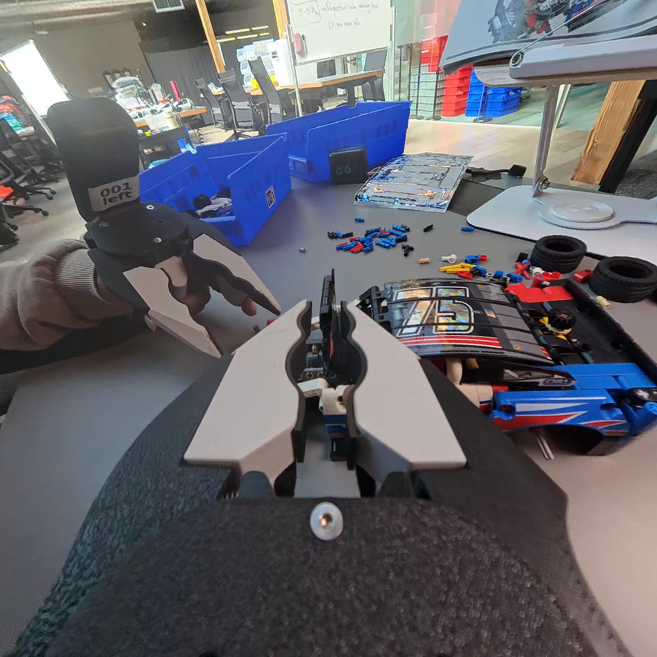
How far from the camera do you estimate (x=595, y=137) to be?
1.809m

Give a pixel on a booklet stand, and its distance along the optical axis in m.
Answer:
[569, 213], 0.346 m

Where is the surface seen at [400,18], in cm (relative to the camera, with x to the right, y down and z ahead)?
(107.7, -466.1, 414.2)

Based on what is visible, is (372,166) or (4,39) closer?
(372,166)

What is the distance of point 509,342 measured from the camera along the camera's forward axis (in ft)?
0.494

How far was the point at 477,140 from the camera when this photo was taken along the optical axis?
3.241 meters

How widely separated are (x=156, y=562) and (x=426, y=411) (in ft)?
0.212

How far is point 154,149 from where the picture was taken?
7.463 feet

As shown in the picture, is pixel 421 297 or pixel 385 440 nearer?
pixel 385 440

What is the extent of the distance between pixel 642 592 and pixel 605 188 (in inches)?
84.79

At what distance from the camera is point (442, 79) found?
13.830ft

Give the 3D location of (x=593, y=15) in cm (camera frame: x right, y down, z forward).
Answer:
(23.3, -27.5, 24.2)

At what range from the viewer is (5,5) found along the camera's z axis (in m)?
4.620

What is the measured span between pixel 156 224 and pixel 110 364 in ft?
0.508

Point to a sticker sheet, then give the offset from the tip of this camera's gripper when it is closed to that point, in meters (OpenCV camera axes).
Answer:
[412, 181], offset (0.148, -0.246, 0.336)

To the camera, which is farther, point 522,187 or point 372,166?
point 372,166

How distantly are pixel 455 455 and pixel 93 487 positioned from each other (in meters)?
0.249

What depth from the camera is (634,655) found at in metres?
0.112

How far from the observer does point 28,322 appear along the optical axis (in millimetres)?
263

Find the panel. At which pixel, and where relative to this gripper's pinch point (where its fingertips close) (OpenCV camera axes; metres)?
(329, 302), offset (0.000, -0.001, 0.005)
